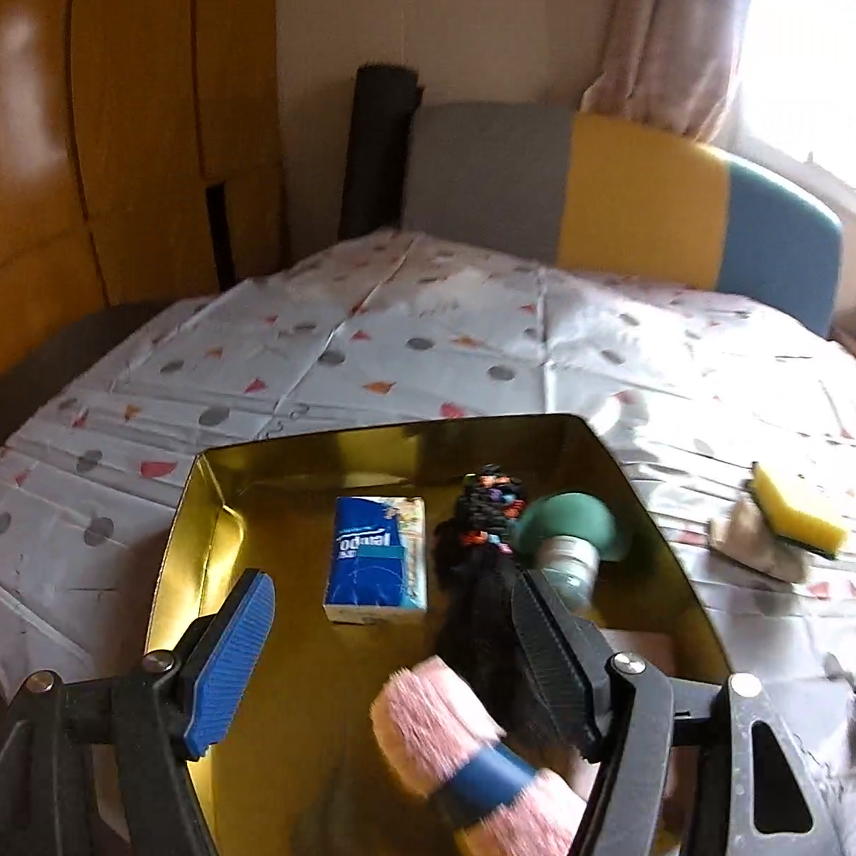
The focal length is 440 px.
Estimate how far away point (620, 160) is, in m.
0.68
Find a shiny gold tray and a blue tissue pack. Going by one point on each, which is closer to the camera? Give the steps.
Shiny gold tray: at (301, 798), depth ≈ 16.0 cm
Blue tissue pack: at (375, 581), depth ≈ 22.2 cm
Comparison: 16.0 < 22.2
Answer: shiny gold tray
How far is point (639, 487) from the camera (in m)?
0.31
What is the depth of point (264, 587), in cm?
11.0
